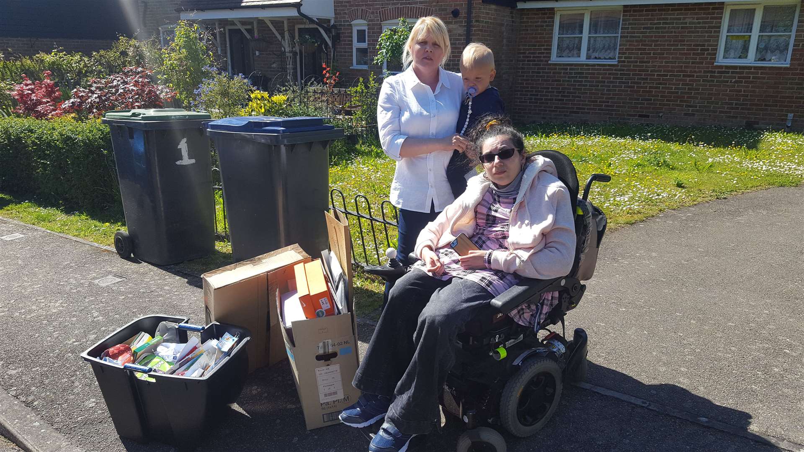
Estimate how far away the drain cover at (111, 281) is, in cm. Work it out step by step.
Opposite edges: (93, 281), (125, 278)
Real size ~ 28.8 cm
Size in the image = sqrt((125 - 93)**2 + (281 - 278)**2) = 32 px
Focal length ~ 560 px
Distance = focal length * real size / size in the image = 560 * 28.8 / 32 = 504.0 cm
